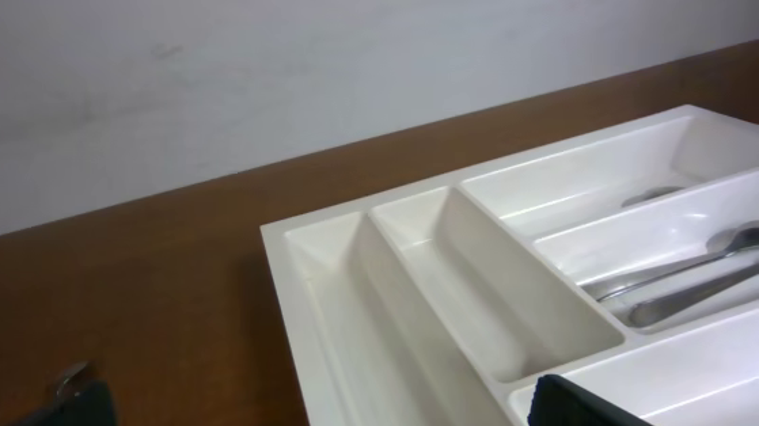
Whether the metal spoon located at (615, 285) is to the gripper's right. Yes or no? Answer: Yes
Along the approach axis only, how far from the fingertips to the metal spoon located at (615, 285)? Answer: About 20.2 centimeters along the axis.
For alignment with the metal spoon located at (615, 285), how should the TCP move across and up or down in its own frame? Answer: Move the gripper 21.1 centimeters to the right and 9.4 centimeters down.
